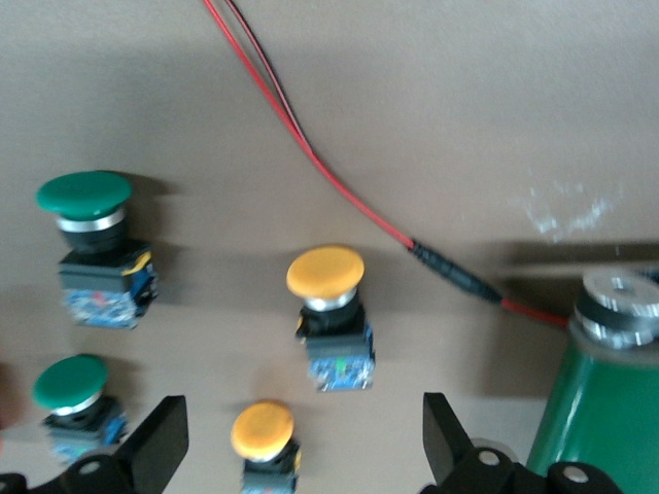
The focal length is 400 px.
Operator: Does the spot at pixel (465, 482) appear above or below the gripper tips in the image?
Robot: below
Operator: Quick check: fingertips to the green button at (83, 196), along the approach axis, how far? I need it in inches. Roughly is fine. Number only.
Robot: 1
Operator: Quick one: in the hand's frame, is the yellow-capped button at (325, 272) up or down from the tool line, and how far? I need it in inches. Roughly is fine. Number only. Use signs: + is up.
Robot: 2
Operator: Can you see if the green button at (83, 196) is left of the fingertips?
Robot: yes
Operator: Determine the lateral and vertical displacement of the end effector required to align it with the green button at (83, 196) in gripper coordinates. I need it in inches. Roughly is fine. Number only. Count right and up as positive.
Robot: -4, 3
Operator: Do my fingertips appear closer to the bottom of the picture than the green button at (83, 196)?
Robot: yes
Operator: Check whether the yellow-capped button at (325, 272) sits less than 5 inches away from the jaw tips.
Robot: yes
